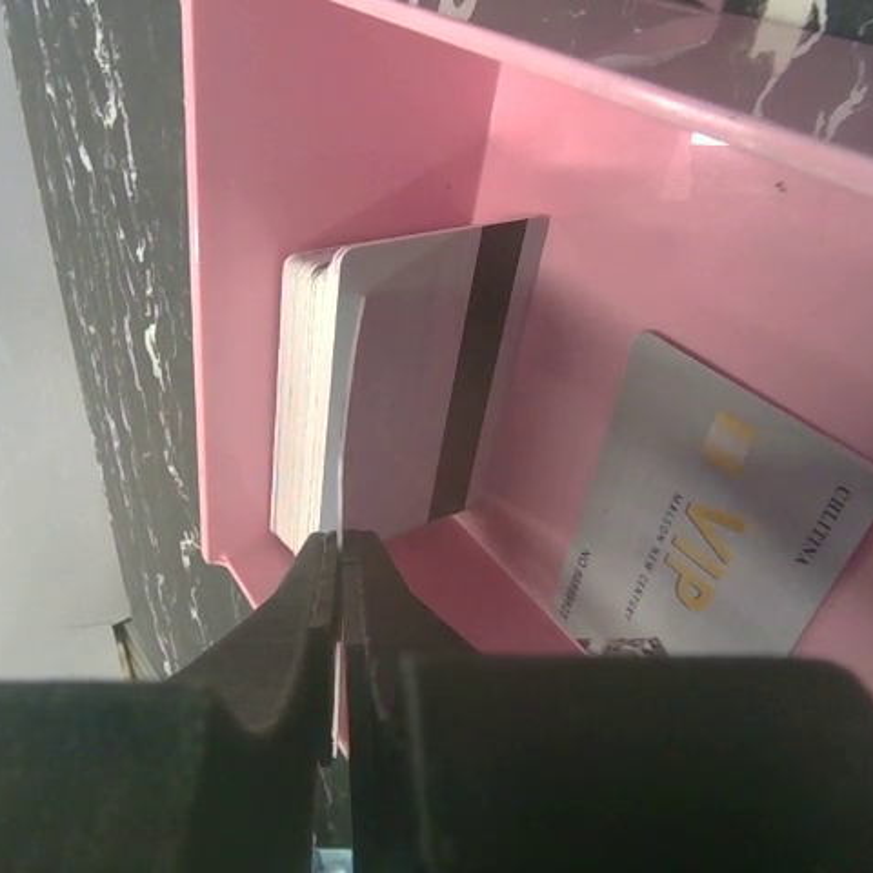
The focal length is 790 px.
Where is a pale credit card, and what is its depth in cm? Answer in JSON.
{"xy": [733, 501], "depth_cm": 15.7}
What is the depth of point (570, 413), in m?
0.19
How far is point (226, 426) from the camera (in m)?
0.20
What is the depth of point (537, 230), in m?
0.18
